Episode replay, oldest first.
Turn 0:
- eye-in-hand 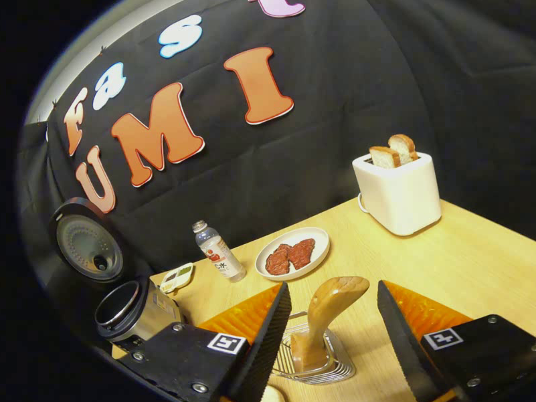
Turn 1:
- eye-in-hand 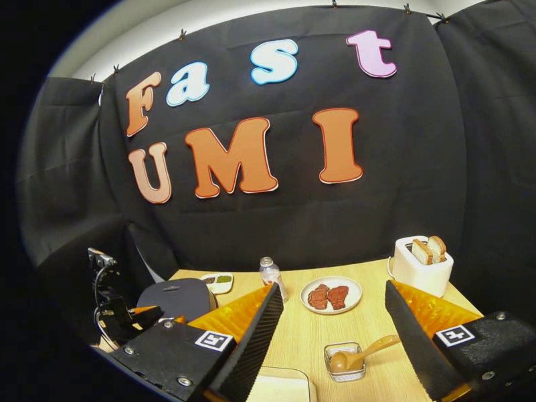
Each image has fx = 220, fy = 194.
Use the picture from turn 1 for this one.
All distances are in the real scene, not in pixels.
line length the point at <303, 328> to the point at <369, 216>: 53.0 cm
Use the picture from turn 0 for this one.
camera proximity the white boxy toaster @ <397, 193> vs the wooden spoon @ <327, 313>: The wooden spoon
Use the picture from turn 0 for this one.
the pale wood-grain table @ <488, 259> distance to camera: 18.6 cm
